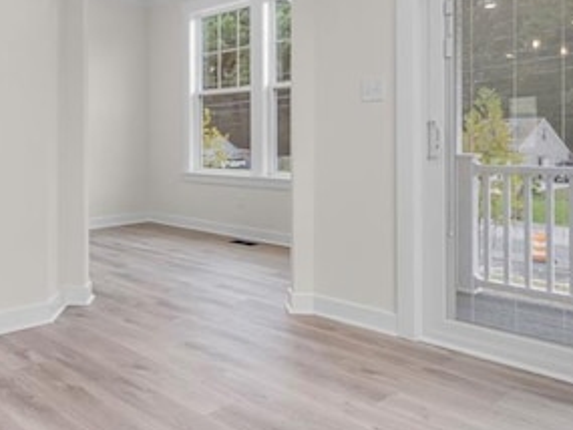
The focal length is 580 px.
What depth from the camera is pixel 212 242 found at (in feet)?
18.9

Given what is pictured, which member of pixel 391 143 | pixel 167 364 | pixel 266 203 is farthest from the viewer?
pixel 266 203

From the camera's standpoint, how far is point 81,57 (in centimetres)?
334

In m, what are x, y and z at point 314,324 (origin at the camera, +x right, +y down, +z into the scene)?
(0.12, 0.59, 3.42)

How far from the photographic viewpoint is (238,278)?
4370 mm

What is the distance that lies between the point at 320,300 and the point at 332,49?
1.44 metres

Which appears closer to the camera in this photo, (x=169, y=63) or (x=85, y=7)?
(x=85, y=7)

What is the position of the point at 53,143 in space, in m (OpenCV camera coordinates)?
(-1.33, -0.40, 3.13)

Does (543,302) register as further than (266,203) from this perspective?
No

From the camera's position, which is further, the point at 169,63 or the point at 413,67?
the point at 169,63

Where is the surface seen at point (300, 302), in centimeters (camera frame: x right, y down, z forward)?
(5, 49, 359)

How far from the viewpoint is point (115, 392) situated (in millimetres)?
2379

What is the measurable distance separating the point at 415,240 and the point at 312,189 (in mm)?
644

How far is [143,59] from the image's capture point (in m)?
6.70

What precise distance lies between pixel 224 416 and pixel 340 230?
57.2 inches

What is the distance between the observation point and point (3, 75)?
2778mm

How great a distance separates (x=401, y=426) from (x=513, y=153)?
139 cm

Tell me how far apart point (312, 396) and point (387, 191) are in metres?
1.21

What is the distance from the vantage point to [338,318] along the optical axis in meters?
3.50

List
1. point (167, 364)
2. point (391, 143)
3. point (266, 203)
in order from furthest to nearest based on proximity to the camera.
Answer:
1. point (266, 203)
2. point (391, 143)
3. point (167, 364)

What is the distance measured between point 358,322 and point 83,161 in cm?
184

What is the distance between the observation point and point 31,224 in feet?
9.89

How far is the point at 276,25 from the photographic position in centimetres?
581
